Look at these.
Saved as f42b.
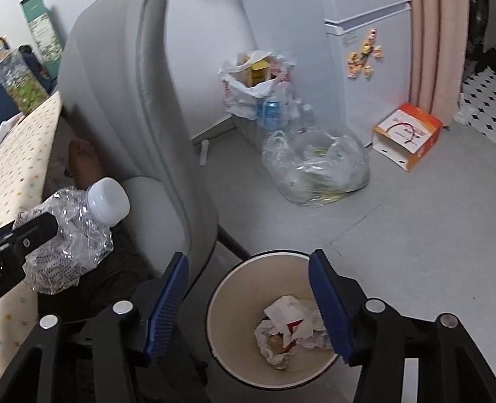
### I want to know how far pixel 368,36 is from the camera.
67.1 centimetres

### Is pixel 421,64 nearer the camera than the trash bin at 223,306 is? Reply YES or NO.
NO

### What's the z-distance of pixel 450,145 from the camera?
92.7 centimetres

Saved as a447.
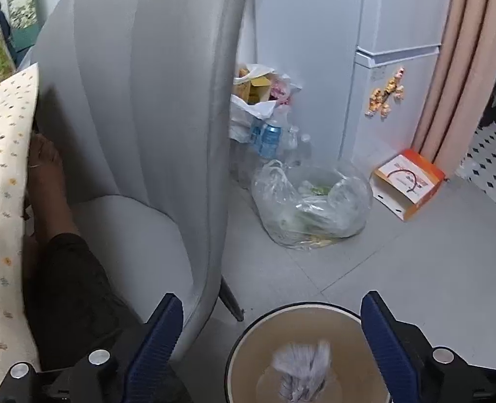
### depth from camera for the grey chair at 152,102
39.9 centimetres

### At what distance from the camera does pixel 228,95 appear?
27.0 centimetres

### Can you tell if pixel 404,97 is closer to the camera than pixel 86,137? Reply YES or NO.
NO

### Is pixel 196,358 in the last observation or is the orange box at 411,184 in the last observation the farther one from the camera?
The orange box at 411,184 in the last observation

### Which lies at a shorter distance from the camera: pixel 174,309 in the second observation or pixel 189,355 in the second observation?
Pixel 174,309 in the second observation

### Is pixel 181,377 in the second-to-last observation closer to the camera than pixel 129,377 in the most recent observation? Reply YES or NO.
NO

